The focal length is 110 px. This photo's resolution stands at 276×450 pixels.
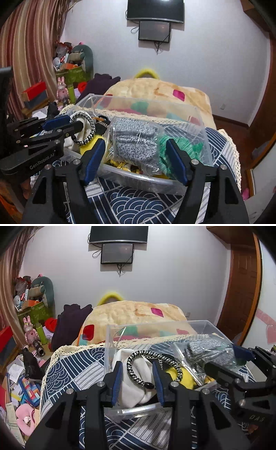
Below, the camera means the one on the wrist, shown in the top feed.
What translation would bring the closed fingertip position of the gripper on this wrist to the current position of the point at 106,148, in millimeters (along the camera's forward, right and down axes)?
(6, -39, 9)

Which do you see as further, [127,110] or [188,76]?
[188,76]

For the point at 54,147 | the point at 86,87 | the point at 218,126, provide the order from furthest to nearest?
the point at 218,126 → the point at 86,87 → the point at 54,147

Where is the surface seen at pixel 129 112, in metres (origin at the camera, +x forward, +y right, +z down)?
(0.260, -0.012, -0.004)

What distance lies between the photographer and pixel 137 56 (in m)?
1.314

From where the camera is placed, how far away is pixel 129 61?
1.380 meters

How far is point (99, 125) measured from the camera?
0.664 feet

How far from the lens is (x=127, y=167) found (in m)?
0.116

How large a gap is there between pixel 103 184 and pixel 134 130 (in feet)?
0.367

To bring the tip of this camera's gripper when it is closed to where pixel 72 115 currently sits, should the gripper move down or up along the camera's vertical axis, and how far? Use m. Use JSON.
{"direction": "up", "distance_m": 0.034}

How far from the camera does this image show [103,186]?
0.140 metres

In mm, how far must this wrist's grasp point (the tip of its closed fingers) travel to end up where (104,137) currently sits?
50

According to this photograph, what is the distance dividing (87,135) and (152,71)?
138.9cm

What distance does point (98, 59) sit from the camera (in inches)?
57.93

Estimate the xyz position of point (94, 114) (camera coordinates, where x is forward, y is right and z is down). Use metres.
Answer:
(0.262, -0.104, 0.000)

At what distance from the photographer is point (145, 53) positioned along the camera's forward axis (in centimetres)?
126.2

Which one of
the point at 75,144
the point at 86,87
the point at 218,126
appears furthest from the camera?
the point at 218,126

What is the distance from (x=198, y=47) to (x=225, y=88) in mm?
723

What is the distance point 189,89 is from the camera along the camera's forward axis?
0.692m

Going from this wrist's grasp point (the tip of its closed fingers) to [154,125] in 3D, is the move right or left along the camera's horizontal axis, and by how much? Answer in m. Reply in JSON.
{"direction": "right", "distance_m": 0.022}

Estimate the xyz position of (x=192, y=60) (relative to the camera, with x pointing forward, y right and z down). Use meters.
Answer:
(1.112, 0.746, -0.705)

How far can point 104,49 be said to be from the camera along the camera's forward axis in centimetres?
136.2

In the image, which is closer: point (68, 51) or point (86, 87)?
point (86, 87)

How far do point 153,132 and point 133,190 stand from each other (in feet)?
0.339

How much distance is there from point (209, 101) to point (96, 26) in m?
1.778

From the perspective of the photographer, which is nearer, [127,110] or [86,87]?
[127,110]

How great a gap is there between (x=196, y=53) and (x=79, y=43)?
1.806 m
